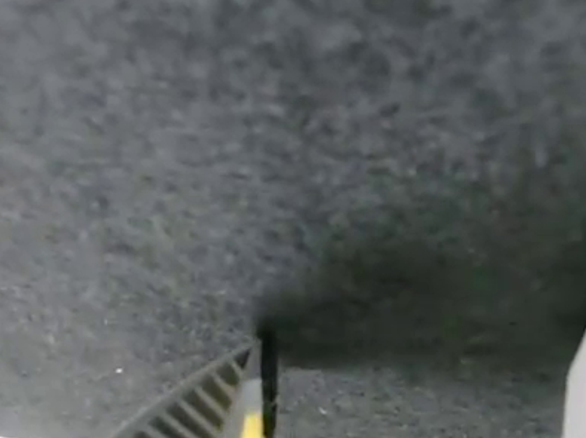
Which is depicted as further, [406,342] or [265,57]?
[406,342]

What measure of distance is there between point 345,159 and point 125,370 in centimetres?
8.6

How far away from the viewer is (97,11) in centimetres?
7.1

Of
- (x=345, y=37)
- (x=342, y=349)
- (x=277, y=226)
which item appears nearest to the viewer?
(x=345, y=37)

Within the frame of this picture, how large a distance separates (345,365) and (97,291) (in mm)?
46

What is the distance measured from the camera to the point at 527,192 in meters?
0.07

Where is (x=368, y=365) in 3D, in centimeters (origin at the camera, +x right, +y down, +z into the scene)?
(1.3, 2.6, 11.7)

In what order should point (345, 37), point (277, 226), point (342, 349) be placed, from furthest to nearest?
point (342, 349) → point (277, 226) → point (345, 37)

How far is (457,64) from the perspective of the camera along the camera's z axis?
6.5 cm

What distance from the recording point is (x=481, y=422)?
0.406 feet

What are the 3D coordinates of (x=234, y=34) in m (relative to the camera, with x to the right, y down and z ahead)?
(-0.006, -0.018, 0.069)

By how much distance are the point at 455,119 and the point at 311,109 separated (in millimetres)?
15

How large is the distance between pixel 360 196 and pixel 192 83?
0.02 metres

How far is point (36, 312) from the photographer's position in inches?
5.16

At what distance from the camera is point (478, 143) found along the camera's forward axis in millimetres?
71

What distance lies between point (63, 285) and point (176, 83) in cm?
5.9

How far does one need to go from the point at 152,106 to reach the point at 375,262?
0.118 ft

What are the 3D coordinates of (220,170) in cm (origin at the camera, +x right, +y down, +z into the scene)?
(-0.9, -0.6, 8.5)

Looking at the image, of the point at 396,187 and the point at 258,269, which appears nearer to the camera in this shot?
the point at 396,187

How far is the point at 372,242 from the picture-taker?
8.9cm

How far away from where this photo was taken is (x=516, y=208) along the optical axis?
7.7 cm

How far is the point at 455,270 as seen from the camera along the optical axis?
89 mm
